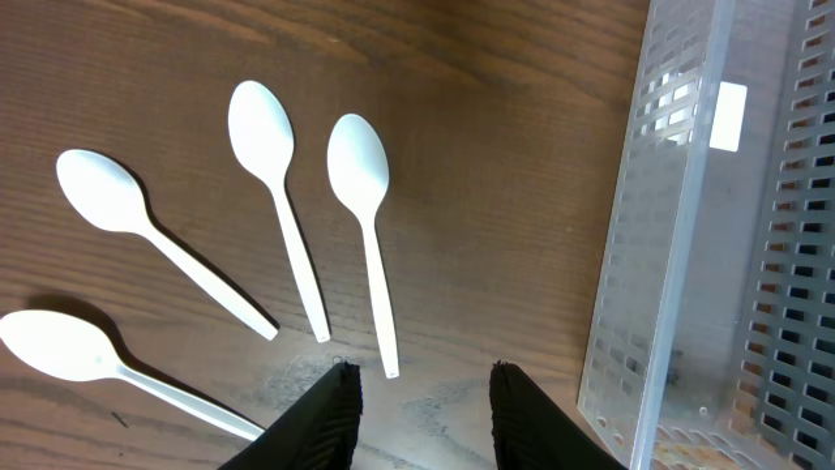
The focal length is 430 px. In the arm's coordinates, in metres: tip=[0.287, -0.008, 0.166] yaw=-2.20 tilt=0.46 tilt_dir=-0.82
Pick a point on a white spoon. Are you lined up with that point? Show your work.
White spoon: pixel (358, 165)
Where the gripper would land: (392, 286)
Offset right in the picture ≈ -0.023 m
Offset up in the picture ≈ 0.077 m
Picture right, in the arm's axes = (cos(yaw), sin(yaw)) = (cos(-2.20), sin(-2.20)) = (-0.589, -0.808)
Picture up, in the arm's axes = (-sin(yaw), cos(yaw)) = (0.808, -0.589)
Move = offset right · picture right + offset up · picture up = -0.023 · (-0.589, -0.808) + 0.077 · (0.808, -0.589) = (0.076, -0.027) m
Target = tip + move = (0.287, -0.008) + (0.076, -0.027) = (0.363, -0.035) m
Length of the move = √(0.076² + (-0.027)²) = 0.081 m
Lined up (within 0.02 m)? 0.081 ≥ 0.02, so no
